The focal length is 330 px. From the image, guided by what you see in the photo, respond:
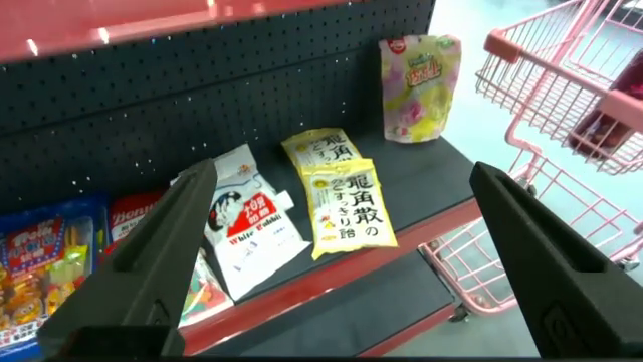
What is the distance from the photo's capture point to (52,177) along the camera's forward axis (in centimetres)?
50.1

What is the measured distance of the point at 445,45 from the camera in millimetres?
613

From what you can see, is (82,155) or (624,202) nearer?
(82,155)

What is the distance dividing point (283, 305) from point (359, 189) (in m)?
0.220

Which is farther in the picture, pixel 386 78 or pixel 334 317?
pixel 334 317

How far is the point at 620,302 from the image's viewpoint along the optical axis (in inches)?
2.79

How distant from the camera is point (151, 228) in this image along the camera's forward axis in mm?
91

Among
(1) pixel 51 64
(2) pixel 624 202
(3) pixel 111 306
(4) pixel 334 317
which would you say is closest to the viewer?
(3) pixel 111 306

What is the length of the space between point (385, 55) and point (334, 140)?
0.591 ft

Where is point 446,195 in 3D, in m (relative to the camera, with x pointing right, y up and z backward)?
(0.222, -0.013, -0.586)

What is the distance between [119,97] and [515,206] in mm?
530

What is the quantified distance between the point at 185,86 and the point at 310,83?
0.219m

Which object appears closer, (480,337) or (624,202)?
(480,337)

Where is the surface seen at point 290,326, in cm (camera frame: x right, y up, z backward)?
(-7.6, -33.7, -80.3)

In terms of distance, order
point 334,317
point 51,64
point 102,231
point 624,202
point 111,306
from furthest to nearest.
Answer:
point 624,202 > point 334,317 > point 102,231 > point 51,64 > point 111,306

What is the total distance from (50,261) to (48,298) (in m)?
0.058

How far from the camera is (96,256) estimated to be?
47.3 centimetres

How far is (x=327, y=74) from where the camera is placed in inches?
23.99

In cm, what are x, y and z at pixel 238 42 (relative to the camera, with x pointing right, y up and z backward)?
(-12.8, 22.3, -50.0)

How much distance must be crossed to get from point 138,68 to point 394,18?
0.438 metres

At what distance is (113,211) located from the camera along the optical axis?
0.543 meters

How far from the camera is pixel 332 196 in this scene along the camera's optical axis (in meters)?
0.545

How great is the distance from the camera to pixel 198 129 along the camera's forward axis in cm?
56.3
